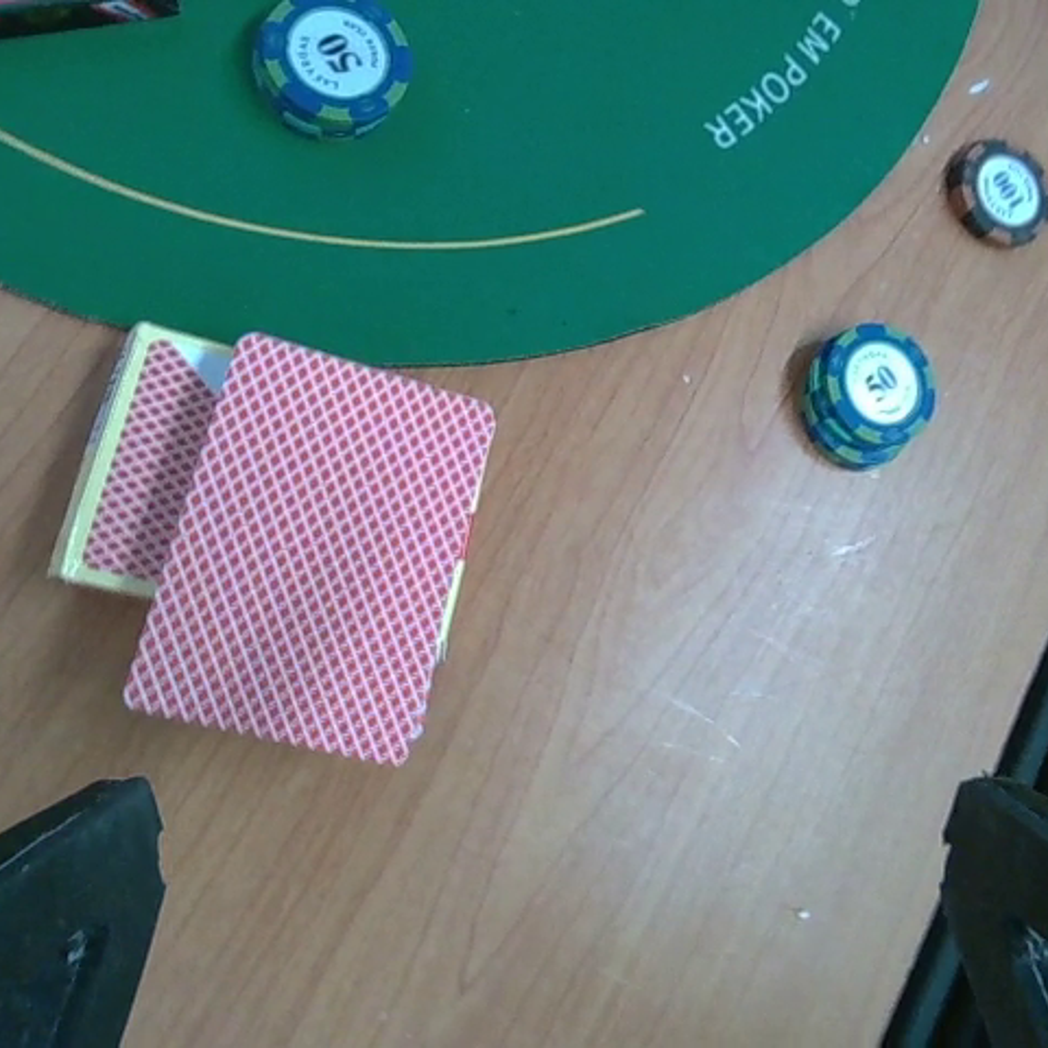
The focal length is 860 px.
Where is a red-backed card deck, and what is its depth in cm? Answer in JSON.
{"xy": [317, 555], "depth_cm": 19.7}
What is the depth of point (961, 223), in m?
0.303
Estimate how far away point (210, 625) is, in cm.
18.9
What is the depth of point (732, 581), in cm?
26.1
